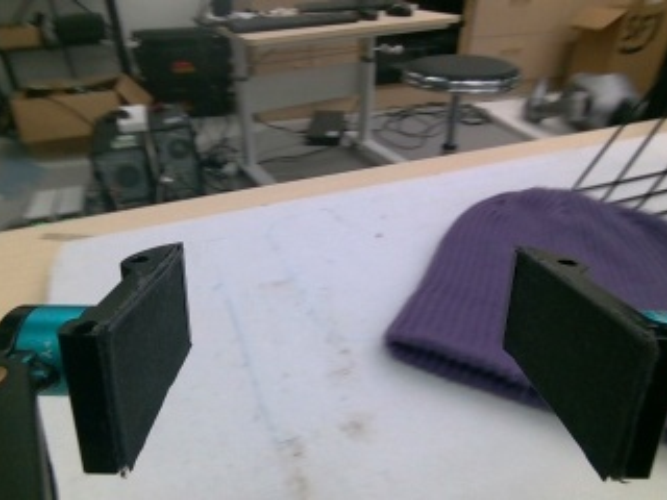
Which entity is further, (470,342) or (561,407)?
(470,342)

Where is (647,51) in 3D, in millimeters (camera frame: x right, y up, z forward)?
(1728, 1101, 2605)

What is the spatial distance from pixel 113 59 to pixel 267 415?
2990 mm

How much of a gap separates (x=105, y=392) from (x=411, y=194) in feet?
1.419

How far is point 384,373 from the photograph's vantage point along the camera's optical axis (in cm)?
27.8

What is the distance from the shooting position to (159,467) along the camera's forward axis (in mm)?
226

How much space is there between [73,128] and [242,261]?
224.1 centimetres

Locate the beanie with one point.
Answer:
(567, 244)

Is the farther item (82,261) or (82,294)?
(82,261)

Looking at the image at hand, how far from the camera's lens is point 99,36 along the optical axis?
2.439 m

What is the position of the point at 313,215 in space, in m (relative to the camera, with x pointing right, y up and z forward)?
(-0.020, 0.033, 0.439)

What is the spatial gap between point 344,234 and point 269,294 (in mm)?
103

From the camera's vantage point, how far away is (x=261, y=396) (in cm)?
26.3

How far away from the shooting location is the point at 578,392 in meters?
0.081

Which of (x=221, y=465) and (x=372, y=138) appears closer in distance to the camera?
(x=221, y=465)

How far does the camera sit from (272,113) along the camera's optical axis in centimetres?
259.6

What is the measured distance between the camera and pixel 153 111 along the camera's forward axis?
5.601 ft

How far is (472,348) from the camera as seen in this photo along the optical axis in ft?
0.887
